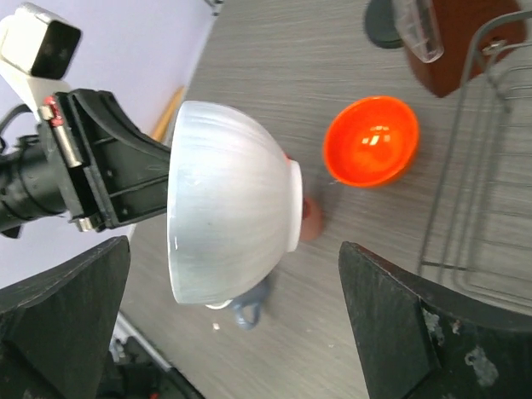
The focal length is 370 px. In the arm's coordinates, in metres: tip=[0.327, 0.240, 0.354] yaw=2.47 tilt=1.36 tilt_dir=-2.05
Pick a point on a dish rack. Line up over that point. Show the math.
Dish rack: pixel (511, 240)
Where the gripper would land: (448, 319)
Offset right in the image ≈ 0.073 m
Offset up in the image ≈ 0.069 m
Image right, in the arm's axes = (cos(yaw), sin(yaw)) = (cos(2.47), sin(2.47)) = (-0.783, 0.622)
Image up, in the arm's axes = (-sin(yaw), cos(yaw)) = (-0.622, -0.783)
Move = offset right * image right + offset up * image up = 0.073 * (-0.783, 0.622) + 0.069 * (-0.622, -0.783) = (-0.100, -0.009) m
New position = tip + move = (0.327, 0.240) + (-0.100, -0.009) = (0.227, 0.231) m
Distance to move = sqrt((-0.100)^2 + (-0.009)^2) = 0.100 m
Lined up before the move (within 0.02 m)? 0.100 >= 0.02, so no
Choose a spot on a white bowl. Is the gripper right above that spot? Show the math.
White bowl: pixel (235, 179)
Where the gripper would land: (448, 319)
Offset right in the image ≈ -0.003 m
Offset up in the image ≈ 0.035 m
Image right, in the arm's axes = (cos(yaw), sin(yaw)) = (cos(2.47), sin(2.47)) = (-0.783, 0.622)
Image up, in the arm's axes = (-sin(yaw), cos(yaw)) = (-0.622, -0.783)
Move = offset right * image right + offset up * image up = -0.003 * (-0.783, 0.622) + 0.035 * (-0.622, -0.783) = (-0.019, -0.029) m
New position = tip + move = (0.327, 0.240) + (-0.019, -0.029) = (0.308, 0.211) m
Distance to move = sqrt((-0.019)^2 + (-0.029)^2) = 0.035 m
Lined up (within 0.02 m)? 0.035 >= 0.02, so no
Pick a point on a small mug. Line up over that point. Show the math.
Small mug: pixel (258, 297)
Where the gripper would land: (448, 319)
Offset right in the image ≈ -0.224 m
Offset up in the image ≈ 0.042 m
Image right, in the arm's axes = (cos(yaw), sin(yaw)) = (cos(2.47), sin(2.47)) = (-0.783, 0.622)
Image up, in the arm's axes = (-sin(yaw), cos(yaw)) = (-0.622, -0.783)
Move = offset right * image right + offset up * image up = -0.224 * (-0.783, 0.622) + 0.042 * (-0.622, -0.783) = (0.149, -0.172) m
New position = tip + move = (0.327, 0.240) + (0.149, -0.172) = (0.476, 0.068) m
Distance to move = sqrt(0.149^2 + (-0.172)^2) = 0.228 m
Lined up before the move (within 0.02 m)? 0.228 >= 0.02, so no
